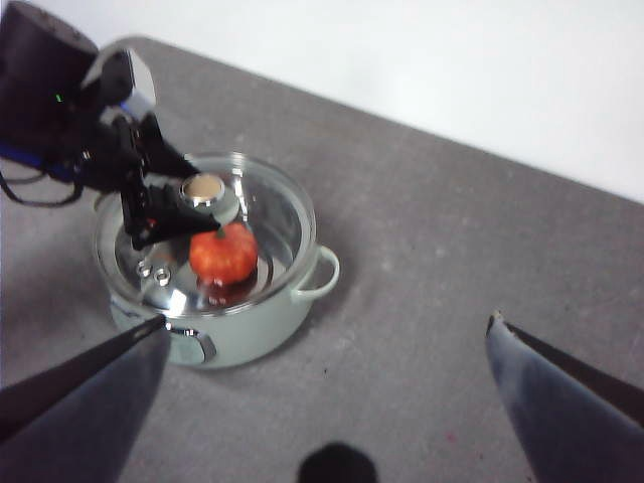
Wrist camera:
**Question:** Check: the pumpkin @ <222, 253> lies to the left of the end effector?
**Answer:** yes

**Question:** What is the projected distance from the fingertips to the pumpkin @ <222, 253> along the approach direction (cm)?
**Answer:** 37.1

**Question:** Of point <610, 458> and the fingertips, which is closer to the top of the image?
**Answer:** the fingertips

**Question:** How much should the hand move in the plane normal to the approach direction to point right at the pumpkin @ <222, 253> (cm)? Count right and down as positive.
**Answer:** [-12.4, 13.3]

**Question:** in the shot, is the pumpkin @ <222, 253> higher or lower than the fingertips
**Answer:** higher

